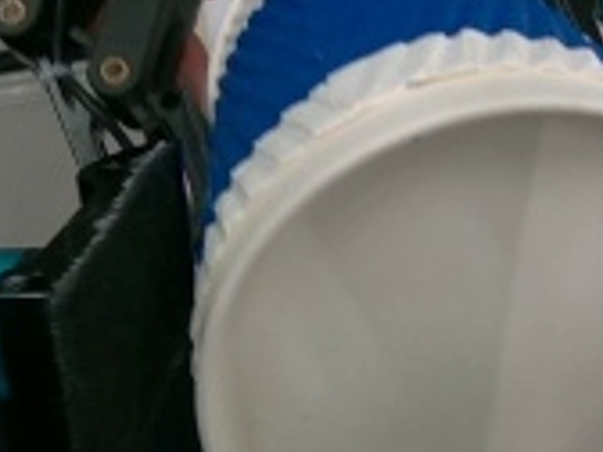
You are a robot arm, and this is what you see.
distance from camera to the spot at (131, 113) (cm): 14.7
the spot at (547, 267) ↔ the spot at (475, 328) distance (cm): 1.0
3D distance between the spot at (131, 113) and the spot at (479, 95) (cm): 9.2
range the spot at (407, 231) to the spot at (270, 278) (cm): 1.4
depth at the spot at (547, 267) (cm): 7.8
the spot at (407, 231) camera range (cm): 7.5
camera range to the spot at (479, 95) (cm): 6.7
